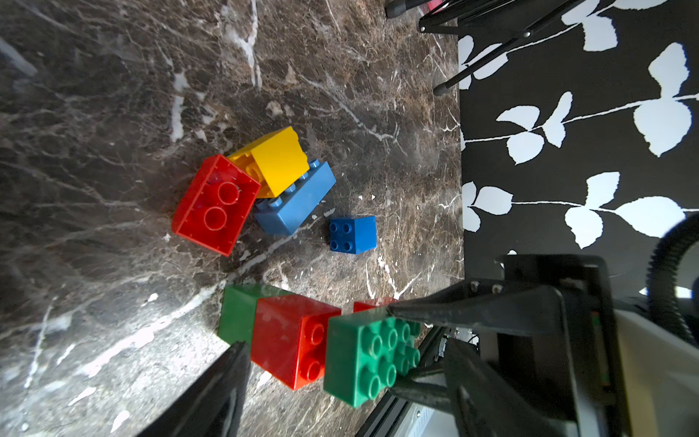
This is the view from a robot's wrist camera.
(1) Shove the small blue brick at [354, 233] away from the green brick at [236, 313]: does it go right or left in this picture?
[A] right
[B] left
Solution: [A] right
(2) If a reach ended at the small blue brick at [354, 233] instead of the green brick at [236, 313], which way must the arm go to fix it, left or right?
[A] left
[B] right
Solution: [A] left
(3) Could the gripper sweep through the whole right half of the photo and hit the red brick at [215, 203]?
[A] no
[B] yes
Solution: [A] no
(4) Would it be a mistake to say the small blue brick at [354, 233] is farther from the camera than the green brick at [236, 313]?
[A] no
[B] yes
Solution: [A] no
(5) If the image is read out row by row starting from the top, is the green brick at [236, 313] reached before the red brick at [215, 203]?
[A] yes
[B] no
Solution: [B] no
